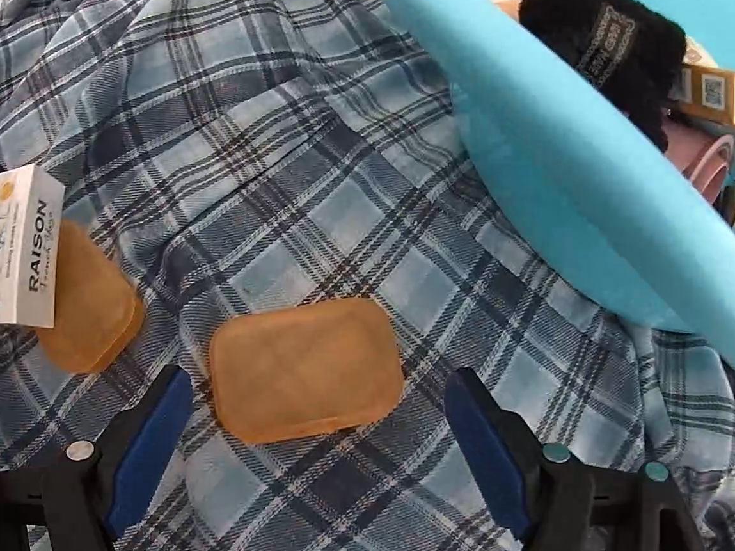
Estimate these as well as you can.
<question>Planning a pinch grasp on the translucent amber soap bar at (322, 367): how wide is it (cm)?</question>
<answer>4.1</answer>
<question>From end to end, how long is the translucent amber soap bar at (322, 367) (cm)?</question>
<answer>6.0</answer>
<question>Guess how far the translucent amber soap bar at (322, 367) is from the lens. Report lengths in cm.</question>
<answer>11.9</answer>
